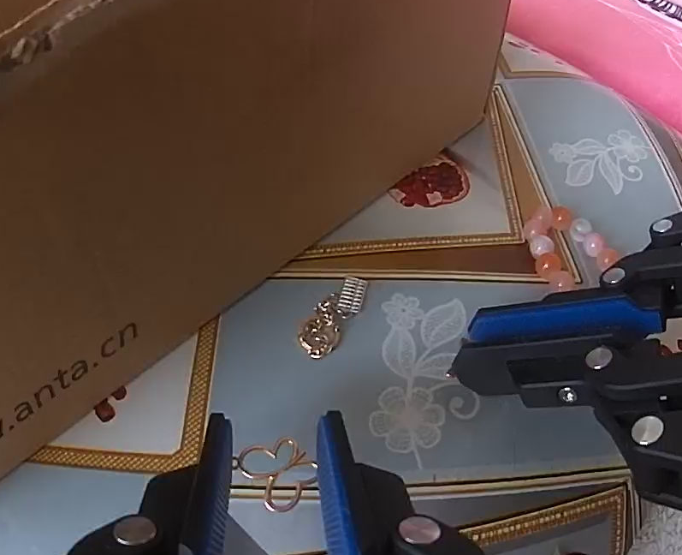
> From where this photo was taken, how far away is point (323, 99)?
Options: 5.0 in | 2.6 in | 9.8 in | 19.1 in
5.0 in
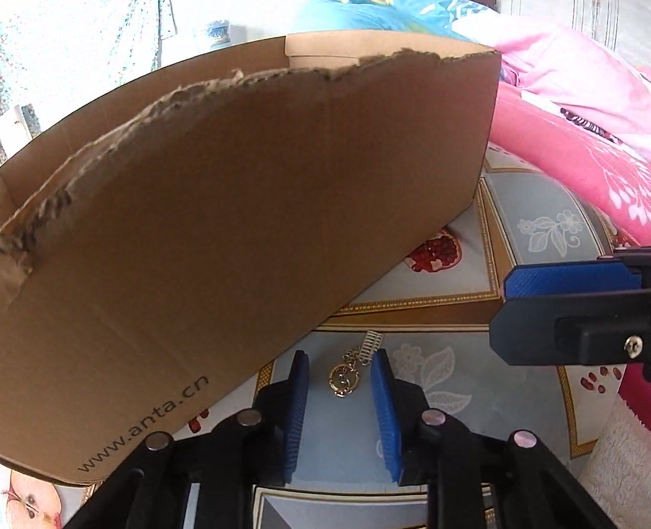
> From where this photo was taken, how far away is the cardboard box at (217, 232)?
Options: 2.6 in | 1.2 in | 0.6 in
2.6 in
